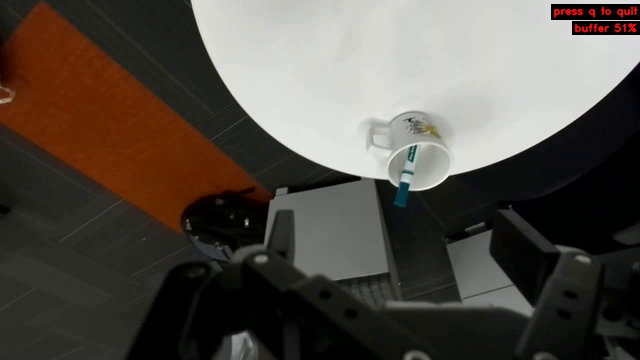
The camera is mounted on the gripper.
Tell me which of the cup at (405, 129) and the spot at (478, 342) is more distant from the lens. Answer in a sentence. It would be the cup at (405, 129).
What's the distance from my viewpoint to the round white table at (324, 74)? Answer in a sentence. It's 0.52 m away.
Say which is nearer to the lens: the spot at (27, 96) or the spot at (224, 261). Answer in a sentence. The nearer one is the spot at (27, 96).
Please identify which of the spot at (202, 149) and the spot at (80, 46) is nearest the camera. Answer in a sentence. That's the spot at (80, 46).
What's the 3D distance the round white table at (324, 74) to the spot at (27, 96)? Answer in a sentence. I get 1.43 m.
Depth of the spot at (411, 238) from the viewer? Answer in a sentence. The depth is 2.02 m.
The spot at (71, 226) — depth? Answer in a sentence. The depth is 1.96 m.
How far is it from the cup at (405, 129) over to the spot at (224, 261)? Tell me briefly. About 1.51 m.
